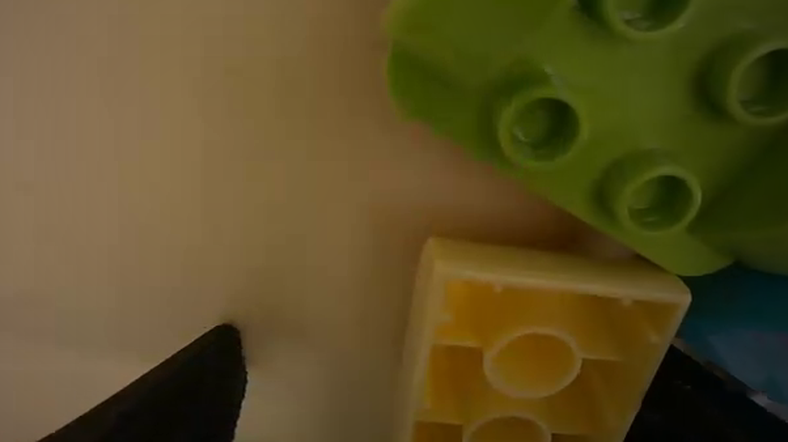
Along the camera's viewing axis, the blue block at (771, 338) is seven centimetres out.
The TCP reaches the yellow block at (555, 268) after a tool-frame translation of two centimetres to the right, three centimetres up and two centimetres back.
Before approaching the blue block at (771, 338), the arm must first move four centimetres to the right and two centimetres up.
